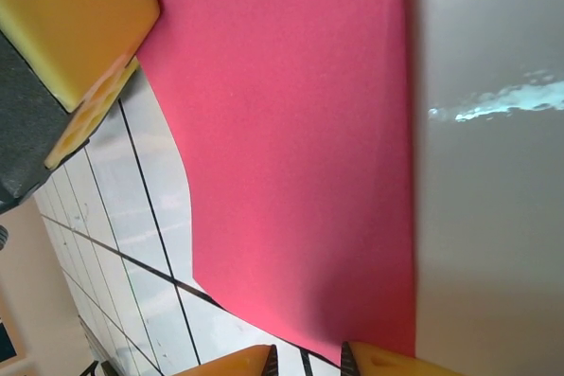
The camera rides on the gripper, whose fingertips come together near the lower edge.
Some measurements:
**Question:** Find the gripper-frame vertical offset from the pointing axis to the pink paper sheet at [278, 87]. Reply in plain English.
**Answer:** The TCP, moving up or down in the gripper's frame to center on the pink paper sheet at [278, 87], needs to go 6.3 cm up.

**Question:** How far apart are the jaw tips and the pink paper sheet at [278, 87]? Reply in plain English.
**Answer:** Distance from the claw tips to the pink paper sheet at [278, 87] is estimated at 6.6 cm.

